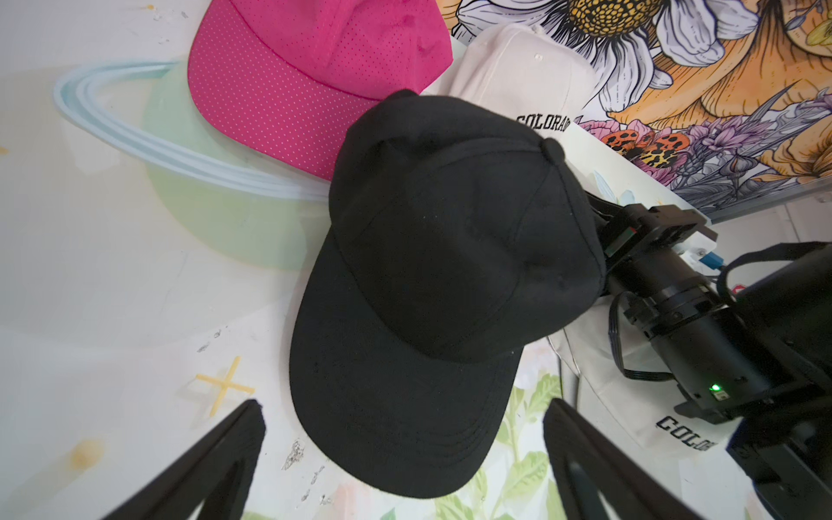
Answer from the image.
What distance separates the black cap seen at column 460, row 262 from the camera, in mm? 145
What distance separates the pink cap seen at column 293, row 66 from the camera, in mm? 223
What lateral correction lines the TCP up with the black cap seen at column 460, row 262, in mm? right: 26
Compute the x-y correction (gripper frame, no approach) needed to point the gripper at the pink cap seen at column 293, row 66. Answer in mm. left: 87, up: 105
In the gripper's camera frame: up or down to point at the black cap seen at column 460, row 262? up
